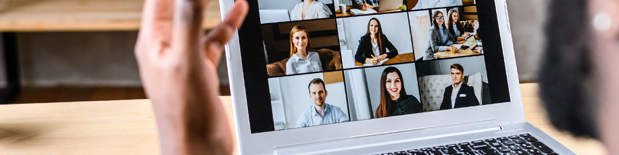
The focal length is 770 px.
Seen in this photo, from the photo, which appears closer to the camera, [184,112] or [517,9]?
[184,112]

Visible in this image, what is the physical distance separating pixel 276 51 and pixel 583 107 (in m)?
0.60

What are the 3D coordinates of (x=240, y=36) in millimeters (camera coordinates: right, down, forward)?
(-76, -46, 876)

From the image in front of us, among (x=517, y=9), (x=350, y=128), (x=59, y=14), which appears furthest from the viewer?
(x=517, y=9)

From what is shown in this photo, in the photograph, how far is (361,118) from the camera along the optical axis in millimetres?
892

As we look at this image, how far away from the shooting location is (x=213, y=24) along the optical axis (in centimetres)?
222

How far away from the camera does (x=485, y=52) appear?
928 millimetres

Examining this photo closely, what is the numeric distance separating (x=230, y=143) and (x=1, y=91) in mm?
2564

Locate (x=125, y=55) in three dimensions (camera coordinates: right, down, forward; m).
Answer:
(-0.68, -0.08, 2.94)

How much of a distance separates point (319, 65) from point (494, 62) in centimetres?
22

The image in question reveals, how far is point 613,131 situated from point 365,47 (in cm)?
61

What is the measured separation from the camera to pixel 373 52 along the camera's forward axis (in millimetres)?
893

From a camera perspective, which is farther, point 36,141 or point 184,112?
point 36,141

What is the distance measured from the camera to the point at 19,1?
2.57 metres

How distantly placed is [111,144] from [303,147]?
25 centimetres

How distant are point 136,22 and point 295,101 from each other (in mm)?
1436

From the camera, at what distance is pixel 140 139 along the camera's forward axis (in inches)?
38.6

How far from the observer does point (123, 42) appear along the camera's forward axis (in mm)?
2922

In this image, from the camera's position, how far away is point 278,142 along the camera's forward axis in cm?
87

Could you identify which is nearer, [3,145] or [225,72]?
[3,145]

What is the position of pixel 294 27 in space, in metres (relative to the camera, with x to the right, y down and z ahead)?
(-0.02, -0.06, 0.88)

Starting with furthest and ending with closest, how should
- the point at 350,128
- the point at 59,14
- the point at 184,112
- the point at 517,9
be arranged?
the point at 517,9
the point at 59,14
the point at 350,128
the point at 184,112

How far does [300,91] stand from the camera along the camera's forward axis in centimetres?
88
